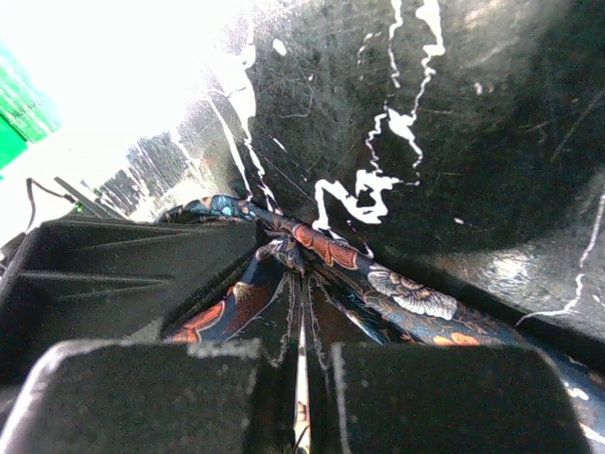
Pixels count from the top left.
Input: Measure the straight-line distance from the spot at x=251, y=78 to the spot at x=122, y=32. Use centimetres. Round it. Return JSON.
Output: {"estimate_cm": 5}
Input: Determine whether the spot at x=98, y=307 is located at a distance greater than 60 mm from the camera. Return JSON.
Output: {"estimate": true}
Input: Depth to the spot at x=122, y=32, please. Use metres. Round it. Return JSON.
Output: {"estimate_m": 0.11}
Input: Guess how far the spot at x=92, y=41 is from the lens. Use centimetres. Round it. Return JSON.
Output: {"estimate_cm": 13}
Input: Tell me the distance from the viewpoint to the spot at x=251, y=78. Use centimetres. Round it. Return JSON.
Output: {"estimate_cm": 9}
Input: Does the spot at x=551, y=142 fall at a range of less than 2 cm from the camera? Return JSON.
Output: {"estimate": false}
